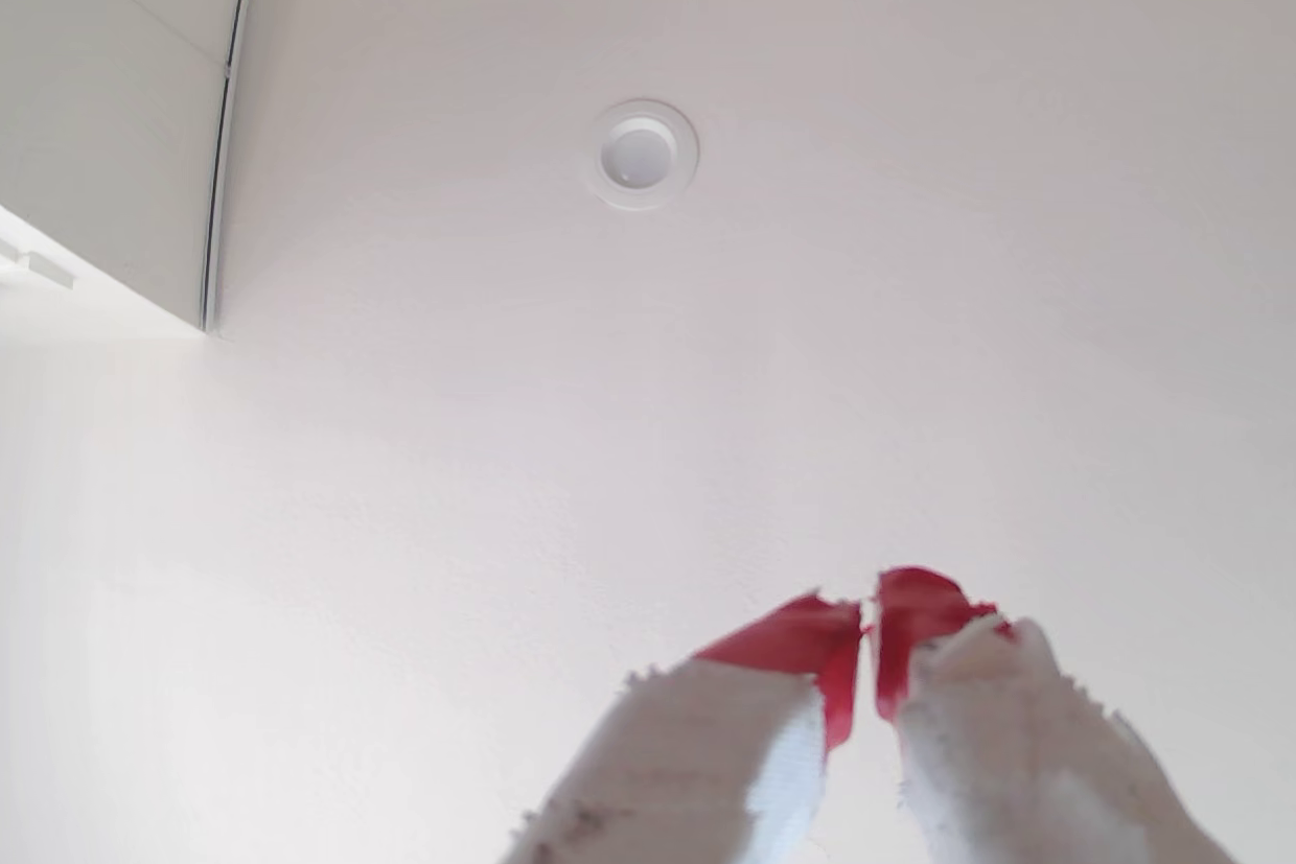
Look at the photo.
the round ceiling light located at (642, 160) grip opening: 0.045 m
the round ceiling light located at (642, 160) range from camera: 0.546 m
